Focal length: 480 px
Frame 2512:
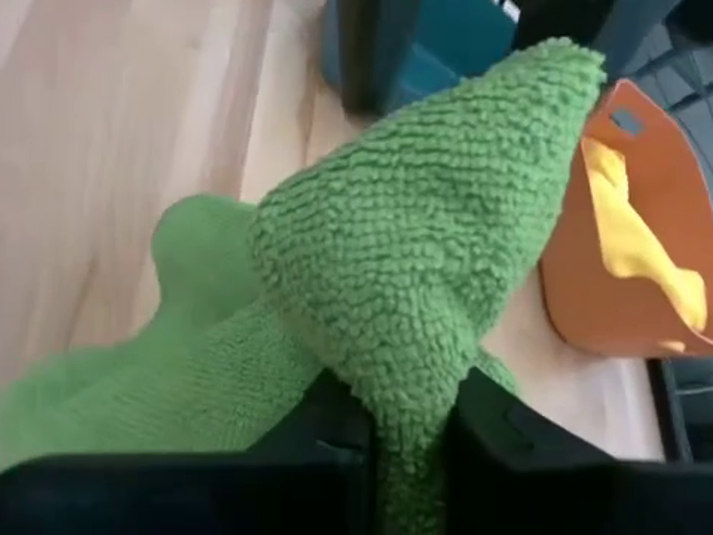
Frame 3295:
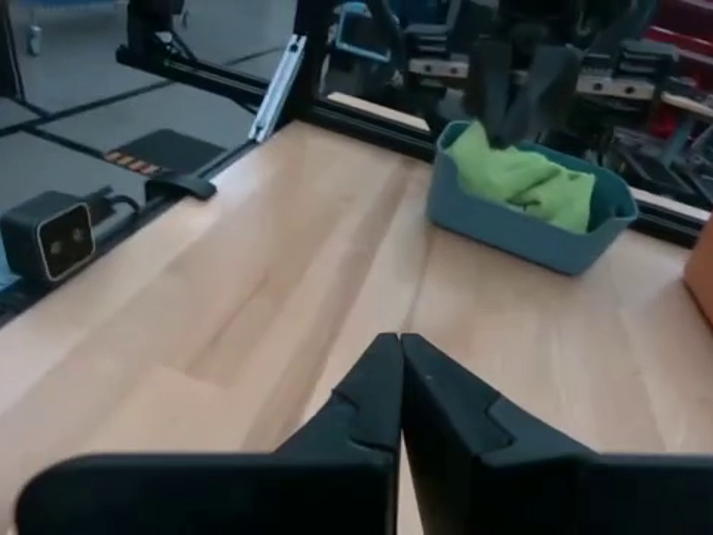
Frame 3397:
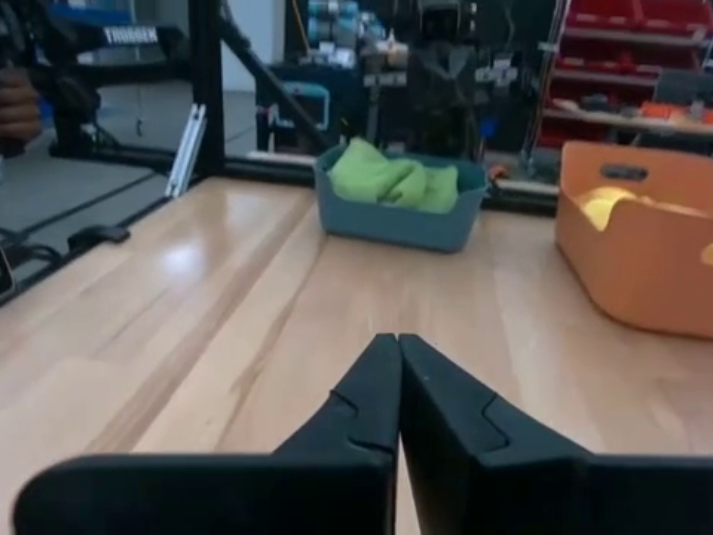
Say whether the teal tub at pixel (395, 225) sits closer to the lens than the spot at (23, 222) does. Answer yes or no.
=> yes
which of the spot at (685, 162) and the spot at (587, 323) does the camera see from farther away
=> the spot at (685, 162)
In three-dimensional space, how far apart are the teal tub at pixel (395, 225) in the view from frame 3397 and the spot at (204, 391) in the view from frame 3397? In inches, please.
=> 12.0 inches
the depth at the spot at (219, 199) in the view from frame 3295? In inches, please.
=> 17.5 inches
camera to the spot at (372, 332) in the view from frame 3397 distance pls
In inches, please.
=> 15.7 inches
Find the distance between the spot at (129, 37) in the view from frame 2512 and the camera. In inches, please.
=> 11.7 inches
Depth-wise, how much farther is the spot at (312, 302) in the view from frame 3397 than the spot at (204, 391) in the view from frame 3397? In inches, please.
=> 4.7 inches
